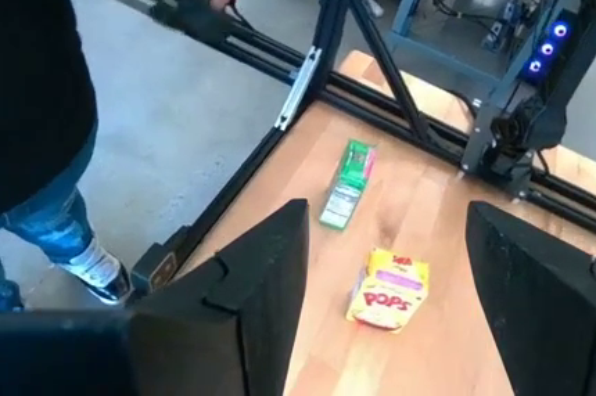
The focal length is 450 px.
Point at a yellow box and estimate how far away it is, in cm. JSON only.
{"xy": [390, 292], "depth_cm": 51.8}
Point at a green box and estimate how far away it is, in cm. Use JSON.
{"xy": [356, 162], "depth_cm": 60.1}
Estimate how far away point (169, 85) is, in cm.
193.3
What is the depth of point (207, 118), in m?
1.858
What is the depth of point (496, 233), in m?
0.088
